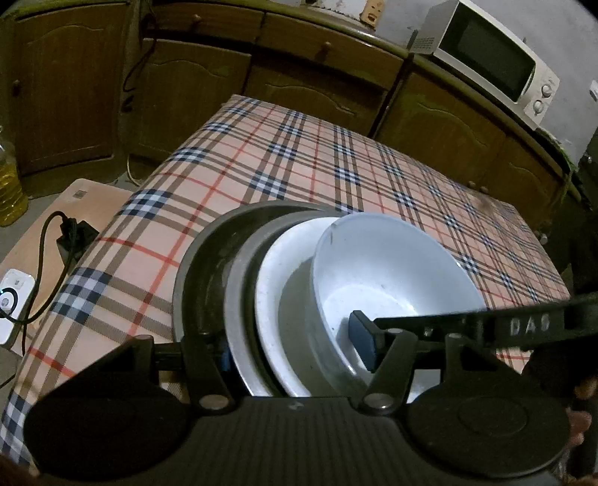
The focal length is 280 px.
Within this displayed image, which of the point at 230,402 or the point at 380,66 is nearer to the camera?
the point at 230,402

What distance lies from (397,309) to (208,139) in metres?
0.291

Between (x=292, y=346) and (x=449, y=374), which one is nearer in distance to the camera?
(x=449, y=374)

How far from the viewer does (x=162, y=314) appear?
5.93 inches

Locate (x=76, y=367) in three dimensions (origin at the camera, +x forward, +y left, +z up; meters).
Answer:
(0.105, 0.118, -0.060)

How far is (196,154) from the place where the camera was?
0.926ft

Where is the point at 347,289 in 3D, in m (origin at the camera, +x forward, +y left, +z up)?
(0.176, -0.031, -0.022)

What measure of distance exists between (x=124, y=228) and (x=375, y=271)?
18.4 centimetres

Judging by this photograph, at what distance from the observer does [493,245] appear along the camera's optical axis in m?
0.440

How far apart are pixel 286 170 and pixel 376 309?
0.224 meters

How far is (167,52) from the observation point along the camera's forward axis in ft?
1.872

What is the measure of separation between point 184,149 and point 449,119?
690mm

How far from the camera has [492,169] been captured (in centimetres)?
68.8

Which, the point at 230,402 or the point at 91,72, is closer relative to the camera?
the point at 230,402

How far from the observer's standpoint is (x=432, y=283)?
0.179 meters

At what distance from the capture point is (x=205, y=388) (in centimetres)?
6.7

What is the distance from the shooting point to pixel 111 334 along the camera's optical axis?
128 millimetres

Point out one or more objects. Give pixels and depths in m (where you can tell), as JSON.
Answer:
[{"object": "white bowl", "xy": [392, 269], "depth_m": 0.183}, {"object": "plaid table", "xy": [299, 160], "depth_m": 0.371}, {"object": "oil bottle", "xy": [9, 186]}, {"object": "grey metal plate", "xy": [239, 299], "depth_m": 0.124}, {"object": "white plate", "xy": [276, 283], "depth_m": 0.134}, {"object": "microwave", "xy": [486, 63], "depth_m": 0.538}]
